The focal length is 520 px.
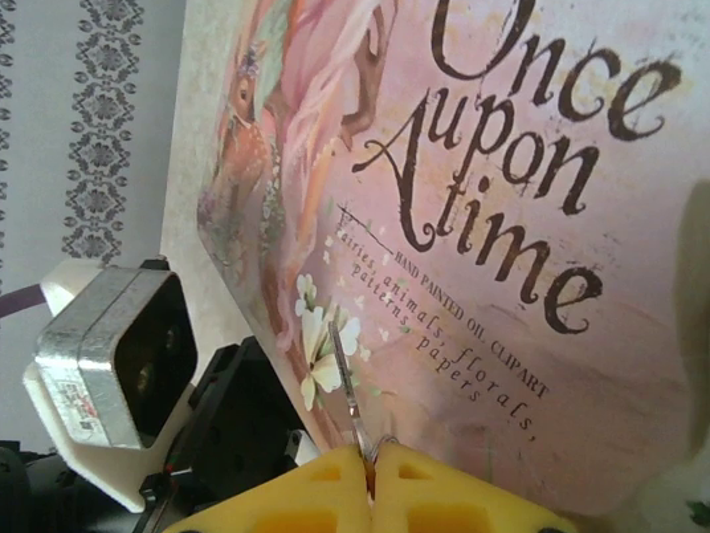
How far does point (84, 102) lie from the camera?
2.138 ft

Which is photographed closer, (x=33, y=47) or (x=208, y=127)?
(x=208, y=127)

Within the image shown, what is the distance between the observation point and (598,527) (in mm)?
70

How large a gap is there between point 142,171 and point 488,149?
69.3cm

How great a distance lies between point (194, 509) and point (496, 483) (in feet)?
0.426

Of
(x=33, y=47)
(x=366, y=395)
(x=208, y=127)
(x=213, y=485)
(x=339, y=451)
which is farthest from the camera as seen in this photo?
(x=33, y=47)

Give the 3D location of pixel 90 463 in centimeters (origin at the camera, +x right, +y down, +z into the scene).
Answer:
(-8.0, 6.0, 15.7)

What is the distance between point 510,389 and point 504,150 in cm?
4.0

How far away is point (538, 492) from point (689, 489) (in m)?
0.023

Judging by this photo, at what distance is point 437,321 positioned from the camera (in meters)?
0.100

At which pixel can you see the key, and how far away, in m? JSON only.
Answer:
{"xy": [347, 378], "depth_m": 0.127}

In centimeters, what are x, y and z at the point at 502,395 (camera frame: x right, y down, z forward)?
(2.5, 2.1, 8.6)

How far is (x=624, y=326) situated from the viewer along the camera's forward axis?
69 millimetres

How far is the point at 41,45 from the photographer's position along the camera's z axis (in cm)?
61.7

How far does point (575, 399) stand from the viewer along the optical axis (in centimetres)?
7.4

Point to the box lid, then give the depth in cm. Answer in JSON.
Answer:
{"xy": [535, 219], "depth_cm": 8.2}

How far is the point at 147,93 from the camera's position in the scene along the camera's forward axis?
27.02 inches

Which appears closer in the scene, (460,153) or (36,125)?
(460,153)

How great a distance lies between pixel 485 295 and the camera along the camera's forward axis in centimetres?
9.0
